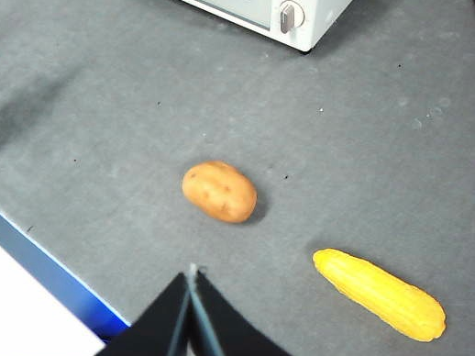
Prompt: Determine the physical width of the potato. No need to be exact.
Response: ~61 mm

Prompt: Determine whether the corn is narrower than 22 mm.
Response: No

